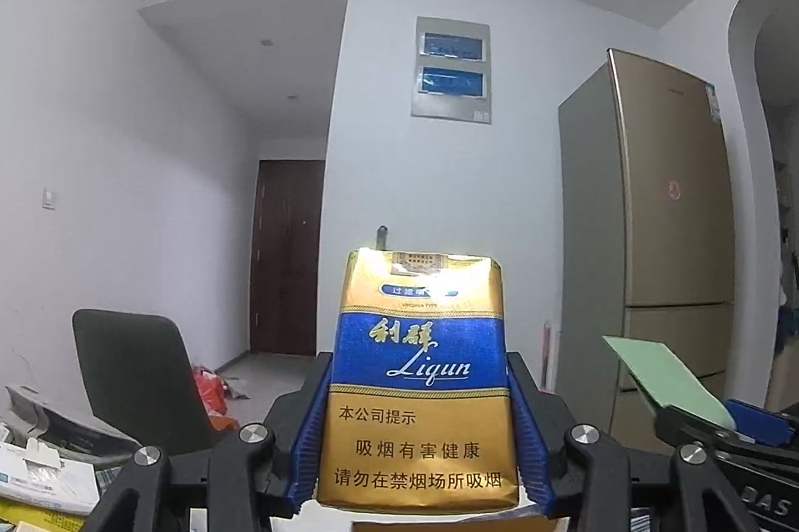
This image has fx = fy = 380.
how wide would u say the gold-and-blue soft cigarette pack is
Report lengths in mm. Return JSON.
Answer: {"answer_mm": 49}
